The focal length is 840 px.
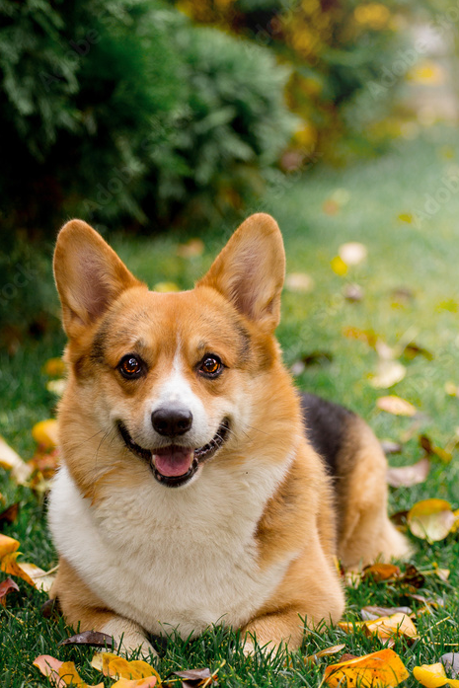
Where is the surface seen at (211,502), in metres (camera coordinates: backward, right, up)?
(-2.43, -0.05, -0.46)

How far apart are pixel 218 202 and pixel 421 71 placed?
526 centimetres

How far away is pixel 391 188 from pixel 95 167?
14.9 feet

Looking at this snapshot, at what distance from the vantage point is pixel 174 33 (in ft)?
22.5

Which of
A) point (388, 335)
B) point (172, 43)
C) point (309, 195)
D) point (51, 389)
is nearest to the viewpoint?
point (51, 389)

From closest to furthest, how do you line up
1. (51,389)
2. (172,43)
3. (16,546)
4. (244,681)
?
(244,681) < (16,546) < (51,389) < (172,43)

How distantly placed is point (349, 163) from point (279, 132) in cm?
285

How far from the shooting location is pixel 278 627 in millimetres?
2398

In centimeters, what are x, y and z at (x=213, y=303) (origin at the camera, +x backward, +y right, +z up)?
(-265, -5, 13)

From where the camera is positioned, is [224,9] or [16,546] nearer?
[16,546]

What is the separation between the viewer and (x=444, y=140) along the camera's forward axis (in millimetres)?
10791

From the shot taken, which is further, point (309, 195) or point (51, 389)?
point (309, 195)

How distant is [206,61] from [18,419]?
4024 mm

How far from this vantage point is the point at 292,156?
9.18m

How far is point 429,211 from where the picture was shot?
313 inches

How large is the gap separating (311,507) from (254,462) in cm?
27

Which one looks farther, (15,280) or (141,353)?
(15,280)

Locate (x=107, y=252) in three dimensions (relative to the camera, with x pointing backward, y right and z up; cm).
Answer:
(-264, -38, 29)

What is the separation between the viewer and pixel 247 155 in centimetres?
692

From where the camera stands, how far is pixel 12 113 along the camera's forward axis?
4476mm

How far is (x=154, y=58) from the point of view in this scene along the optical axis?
492 cm

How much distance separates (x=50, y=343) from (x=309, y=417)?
240 centimetres

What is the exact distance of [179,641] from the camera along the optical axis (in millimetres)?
2355
